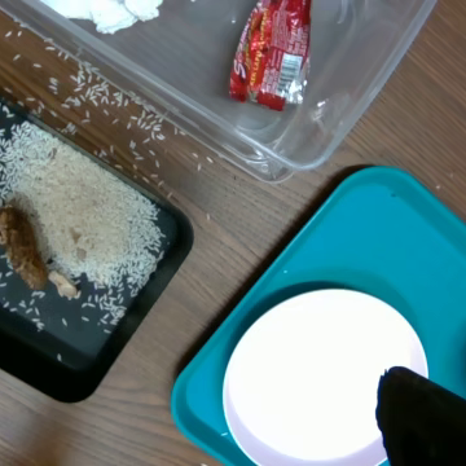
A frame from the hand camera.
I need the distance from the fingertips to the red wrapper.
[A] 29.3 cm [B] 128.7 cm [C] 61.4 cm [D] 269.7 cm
[A]
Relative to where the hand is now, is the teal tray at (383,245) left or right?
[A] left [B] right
[B]
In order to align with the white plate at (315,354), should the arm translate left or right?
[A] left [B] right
[B]
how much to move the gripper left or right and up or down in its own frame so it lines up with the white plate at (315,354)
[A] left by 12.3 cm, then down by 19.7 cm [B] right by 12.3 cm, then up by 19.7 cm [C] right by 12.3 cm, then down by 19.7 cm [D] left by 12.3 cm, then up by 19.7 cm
[C]
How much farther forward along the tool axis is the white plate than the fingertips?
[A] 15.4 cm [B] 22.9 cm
[B]
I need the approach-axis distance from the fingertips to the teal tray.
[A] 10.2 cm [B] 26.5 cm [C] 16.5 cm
[B]
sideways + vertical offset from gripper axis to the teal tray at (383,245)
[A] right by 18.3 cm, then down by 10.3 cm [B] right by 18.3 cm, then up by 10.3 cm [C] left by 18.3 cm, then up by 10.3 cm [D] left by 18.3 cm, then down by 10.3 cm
[A]
